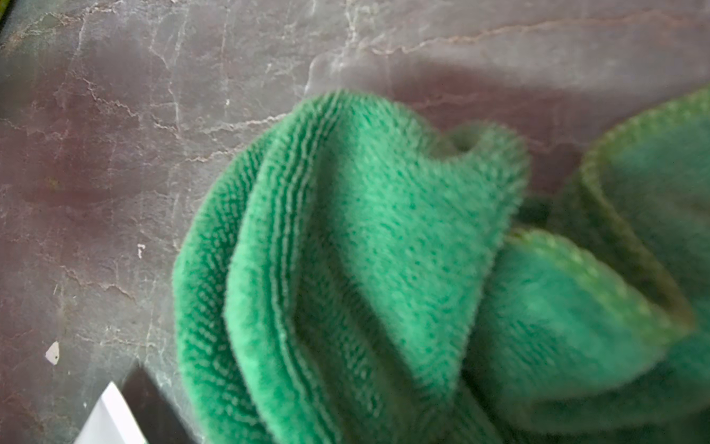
**Question:** Give me the direct distance from the point at (62, 200) to the point at (159, 407). (Unit: centimetres) Answer in a sentence.
**Answer:** The distance of the point at (62, 200) from the point at (159, 407) is about 10.4 cm.

**Question:** Give me the direct distance from the point at (9, 229) to the point at (85, 119). (Unit: centimetres) Answer in a sentence.
**Answer:** The distance of the point at (9, 229) from the point at (85, 119) is about 6.7 cm.

**Question:** Give me the direct distance from the point at (427, 79) to the point at (92, 233). (Unit: centimetres) Answer in a sentence.
**Answer:** The distance of the point at (427, 79) from the point at (92, 233) is about 15.0 cm.

**Question:** Nearer to camera: the point at (9, 229), or the point at (159, 407)? Answer in a sentence.
**Answer:** Of the two, the point at (9, 229) and the point at (159, 407), the one nearest the camera is the point at (159, 407).

**Question:** Who is nearer to the camera, the point at (191, 432) or the point at (92, 233)? Answer in a sentence.
**Answer:** Between the point at (92, 233) and the point at (191, 432), the nearer to the camera turns out to be the point at (191, 432).

